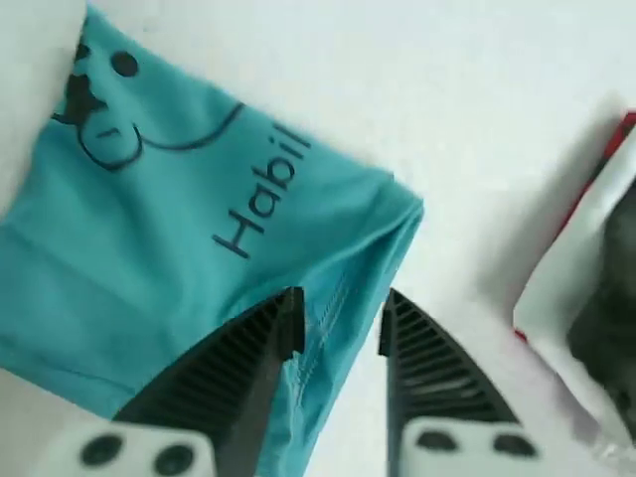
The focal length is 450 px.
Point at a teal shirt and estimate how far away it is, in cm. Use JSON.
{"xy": [200, 220], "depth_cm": 21.4}
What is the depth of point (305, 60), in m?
0.231
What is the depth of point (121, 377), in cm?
20.5
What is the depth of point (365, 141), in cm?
23.3
